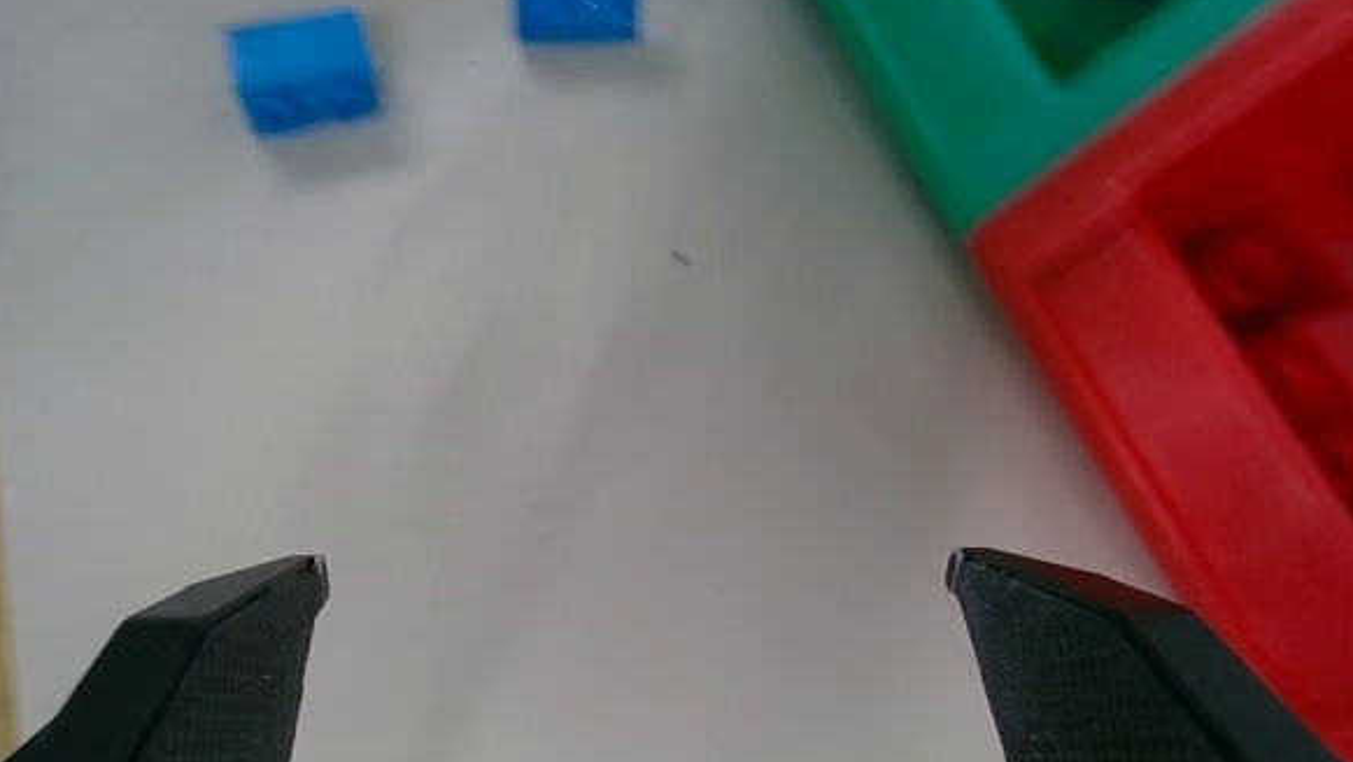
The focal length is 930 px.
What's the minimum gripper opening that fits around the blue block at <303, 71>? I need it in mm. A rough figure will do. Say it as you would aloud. thirty-one millimetres
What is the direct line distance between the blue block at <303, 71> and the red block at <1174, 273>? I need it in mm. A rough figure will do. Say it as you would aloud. one hundred eighty-four millimetres
